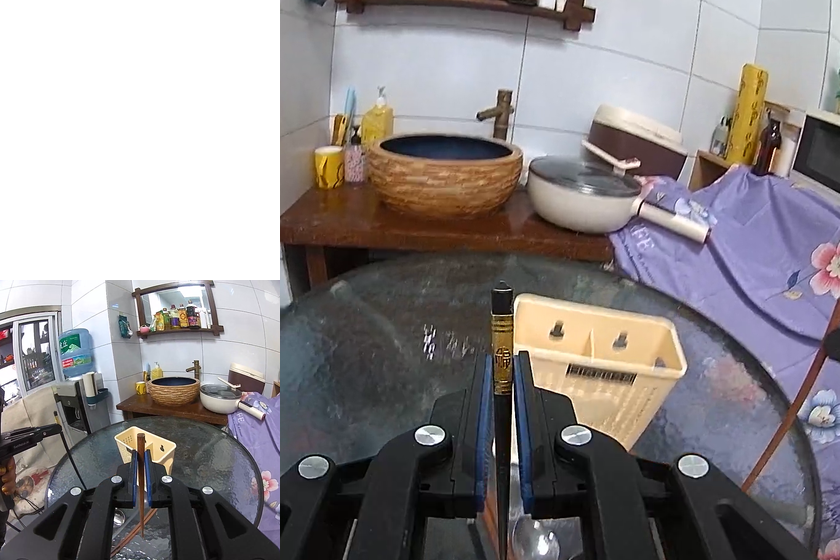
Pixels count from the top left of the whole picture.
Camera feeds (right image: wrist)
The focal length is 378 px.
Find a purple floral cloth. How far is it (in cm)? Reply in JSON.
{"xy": [783, 269], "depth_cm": 76.0}
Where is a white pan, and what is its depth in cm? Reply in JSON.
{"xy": [586, 195], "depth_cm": 80.0}
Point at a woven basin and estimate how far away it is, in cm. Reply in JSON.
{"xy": [447, 170], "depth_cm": 75.8}
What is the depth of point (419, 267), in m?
0.668
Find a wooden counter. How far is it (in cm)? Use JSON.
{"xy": [432, 232], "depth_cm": 79.7}
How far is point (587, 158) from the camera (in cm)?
116.1
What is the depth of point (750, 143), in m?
1.033
